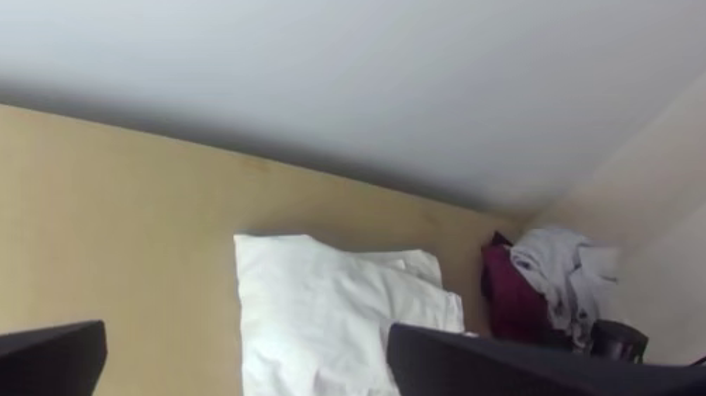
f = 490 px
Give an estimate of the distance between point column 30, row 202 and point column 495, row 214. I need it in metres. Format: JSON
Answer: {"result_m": 1.041}
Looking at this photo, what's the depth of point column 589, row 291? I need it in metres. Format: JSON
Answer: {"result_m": 0.693}
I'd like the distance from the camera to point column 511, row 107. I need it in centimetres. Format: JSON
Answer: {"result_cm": 84.4}
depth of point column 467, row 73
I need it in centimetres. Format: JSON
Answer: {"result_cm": 74.3}
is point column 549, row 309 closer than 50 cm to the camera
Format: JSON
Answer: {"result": false}
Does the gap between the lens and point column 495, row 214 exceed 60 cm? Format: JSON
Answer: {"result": true}
